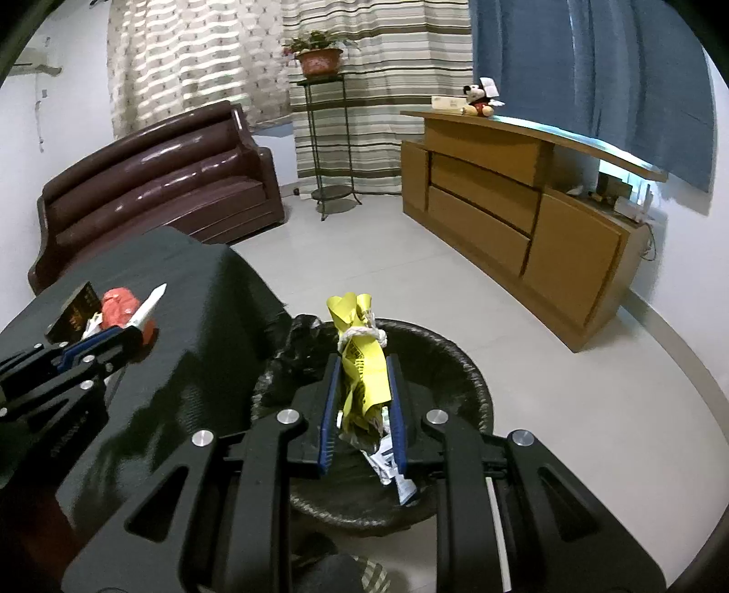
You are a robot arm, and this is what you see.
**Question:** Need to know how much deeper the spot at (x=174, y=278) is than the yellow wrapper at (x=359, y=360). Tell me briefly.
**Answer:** Around 15 cm deeper.

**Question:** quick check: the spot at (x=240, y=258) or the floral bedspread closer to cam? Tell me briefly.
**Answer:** This image doesn't seem to have a floral bedspread in it.

